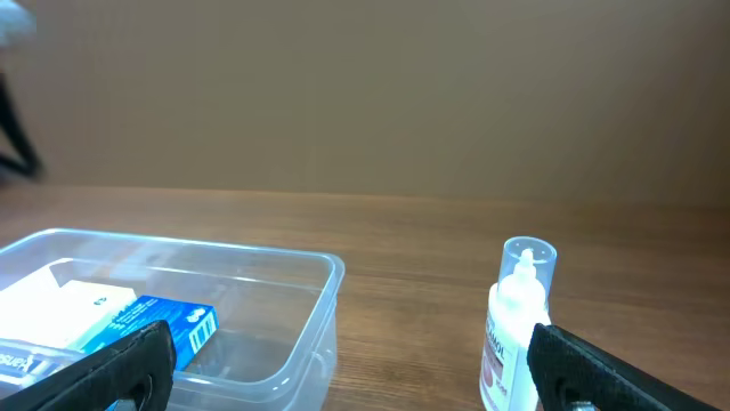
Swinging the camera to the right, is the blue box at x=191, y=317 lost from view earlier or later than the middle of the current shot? Earlier.
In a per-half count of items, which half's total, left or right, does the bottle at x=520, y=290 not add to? Left.
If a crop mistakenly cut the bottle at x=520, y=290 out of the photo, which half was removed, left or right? Right.
